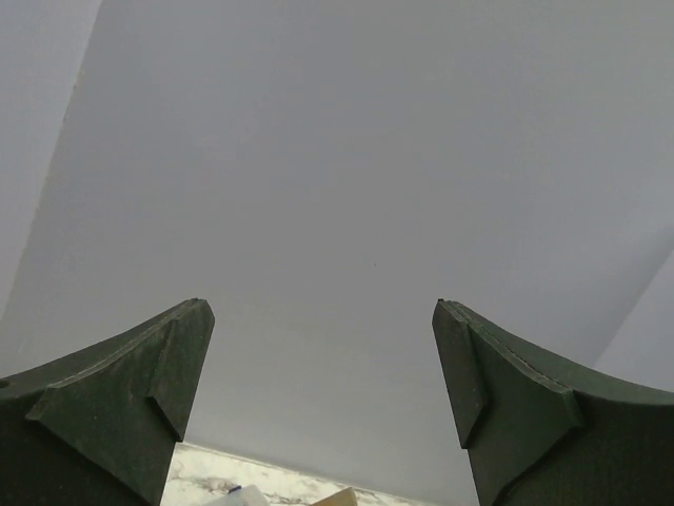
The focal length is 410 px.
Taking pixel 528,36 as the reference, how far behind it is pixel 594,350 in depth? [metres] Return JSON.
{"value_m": 0.259}
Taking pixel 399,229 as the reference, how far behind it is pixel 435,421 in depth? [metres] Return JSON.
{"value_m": 0.166}
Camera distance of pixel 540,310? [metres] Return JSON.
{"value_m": 0.899}
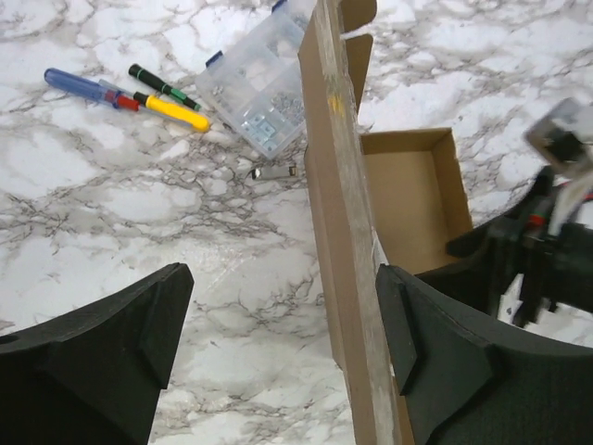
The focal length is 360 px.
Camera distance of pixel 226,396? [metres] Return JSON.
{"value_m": 0.428}
